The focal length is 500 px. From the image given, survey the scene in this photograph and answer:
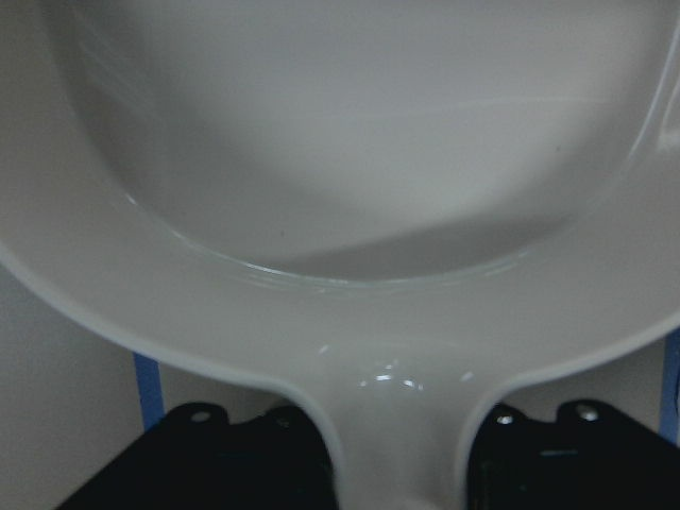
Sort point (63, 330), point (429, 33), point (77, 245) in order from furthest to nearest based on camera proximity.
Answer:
point (63, 330)
point (429, 33)
point (77, 245)

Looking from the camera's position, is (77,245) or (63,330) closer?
(77,245)

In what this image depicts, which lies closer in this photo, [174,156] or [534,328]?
[534,328]

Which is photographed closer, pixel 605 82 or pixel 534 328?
pixel 534 328

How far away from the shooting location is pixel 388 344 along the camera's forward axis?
0.469 feet

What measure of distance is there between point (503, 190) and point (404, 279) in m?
0.05

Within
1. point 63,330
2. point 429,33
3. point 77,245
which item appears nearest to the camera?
point 77,245

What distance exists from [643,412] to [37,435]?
0.908 feet

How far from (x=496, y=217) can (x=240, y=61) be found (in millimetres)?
103

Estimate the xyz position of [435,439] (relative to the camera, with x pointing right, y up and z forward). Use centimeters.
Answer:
(2.0, -4.4, 11.7)

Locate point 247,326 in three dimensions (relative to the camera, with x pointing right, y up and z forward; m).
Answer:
(-0.030, -0.022, 0.147)

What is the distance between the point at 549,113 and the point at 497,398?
0.344ft

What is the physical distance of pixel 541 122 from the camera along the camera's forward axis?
0.17 m

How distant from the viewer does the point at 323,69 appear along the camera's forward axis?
0.550 feet

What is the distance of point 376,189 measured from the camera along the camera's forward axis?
6.86 inches

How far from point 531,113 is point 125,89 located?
0.459 feet

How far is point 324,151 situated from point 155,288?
2.81 inches

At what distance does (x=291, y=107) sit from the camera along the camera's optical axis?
0.556 feet

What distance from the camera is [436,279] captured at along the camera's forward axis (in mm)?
177

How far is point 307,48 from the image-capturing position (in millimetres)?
166

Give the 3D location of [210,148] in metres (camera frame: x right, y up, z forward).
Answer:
(-0.048, 0.037, 0.172)

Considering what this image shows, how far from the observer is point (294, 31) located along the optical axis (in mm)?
164

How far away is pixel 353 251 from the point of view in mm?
177
